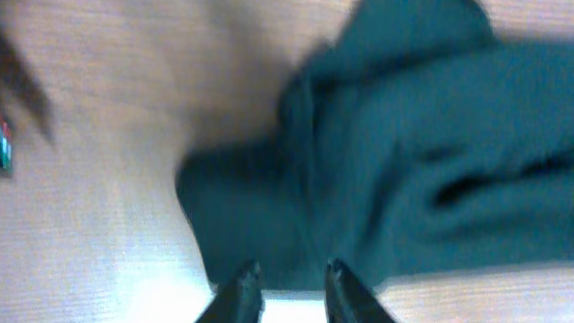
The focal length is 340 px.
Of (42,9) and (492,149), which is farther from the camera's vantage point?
(492,149)

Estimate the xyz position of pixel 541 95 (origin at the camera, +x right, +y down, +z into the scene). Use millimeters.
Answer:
(208, -54, 268)

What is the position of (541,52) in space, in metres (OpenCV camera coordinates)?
(0.213, -0.091, 0.273)

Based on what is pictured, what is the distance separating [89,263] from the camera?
0.637 feet

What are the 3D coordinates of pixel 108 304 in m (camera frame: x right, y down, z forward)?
(-0.102, 0.082, 0.193)

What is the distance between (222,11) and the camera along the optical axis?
0.749 feet

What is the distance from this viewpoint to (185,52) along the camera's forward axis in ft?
0.72

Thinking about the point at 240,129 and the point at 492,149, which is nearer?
the point at 240,129

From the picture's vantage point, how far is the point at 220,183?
0.21 metres

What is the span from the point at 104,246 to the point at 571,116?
1.181 feet

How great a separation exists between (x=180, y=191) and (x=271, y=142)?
6.5 centimetres

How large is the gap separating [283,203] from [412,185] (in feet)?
0.31

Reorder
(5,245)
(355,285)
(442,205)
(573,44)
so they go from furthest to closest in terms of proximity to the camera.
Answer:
(573,44) > (442,205) > (5,245) > (355,285)

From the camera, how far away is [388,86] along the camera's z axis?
244 millimetres

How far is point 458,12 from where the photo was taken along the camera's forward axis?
0.26 m

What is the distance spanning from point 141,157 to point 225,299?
16.0 cm

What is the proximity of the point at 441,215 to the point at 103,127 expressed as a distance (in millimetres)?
232

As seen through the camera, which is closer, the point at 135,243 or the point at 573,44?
the point at 135,243

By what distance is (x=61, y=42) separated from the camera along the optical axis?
0.21m

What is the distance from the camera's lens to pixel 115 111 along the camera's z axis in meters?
0.21

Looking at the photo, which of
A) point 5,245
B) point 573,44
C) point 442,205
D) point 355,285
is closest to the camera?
point 355,285

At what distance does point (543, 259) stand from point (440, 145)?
0.12 meters

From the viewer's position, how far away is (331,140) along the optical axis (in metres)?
0.23
